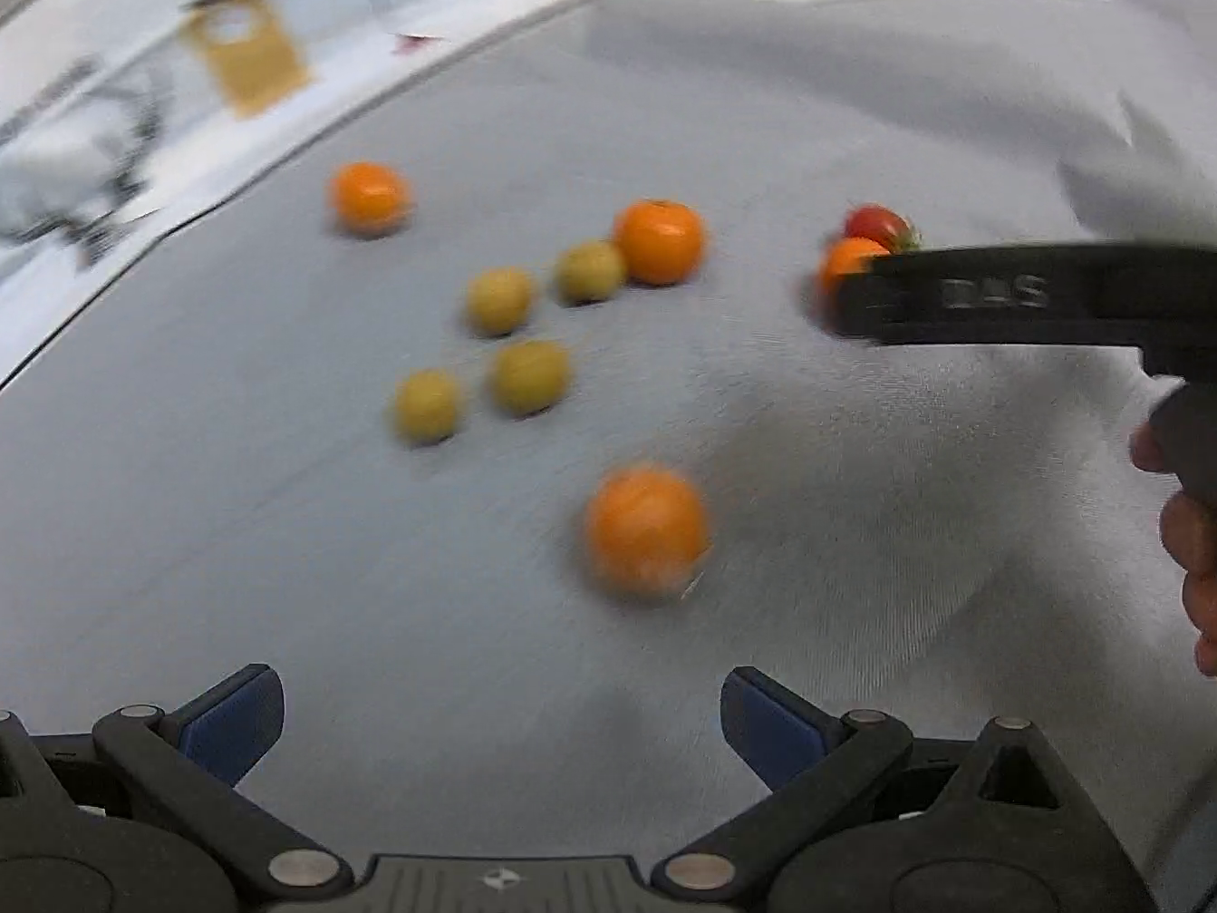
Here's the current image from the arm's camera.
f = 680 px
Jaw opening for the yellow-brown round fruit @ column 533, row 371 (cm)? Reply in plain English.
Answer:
The real width of the yellow-brown round fruit @ column 533, row 371 is roughly 2.9 centimeters.
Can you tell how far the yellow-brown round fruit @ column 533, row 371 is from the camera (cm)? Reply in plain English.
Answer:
The estimated depth of the yellow-brown round fruit @ column 533, row 371 from the camera is 24.1 centimeters.
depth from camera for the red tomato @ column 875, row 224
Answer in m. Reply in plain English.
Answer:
In this image, the depth of the red tomato @ column 875, row 224 is roughly 0.238 meters.
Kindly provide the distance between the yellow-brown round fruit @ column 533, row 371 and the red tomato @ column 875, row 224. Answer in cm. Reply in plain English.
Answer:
The estimated distance from the red tomato @ column 875, row 224 to the yellow-brown round fruit @ column 533, row 371 is 16.3 centimeters.
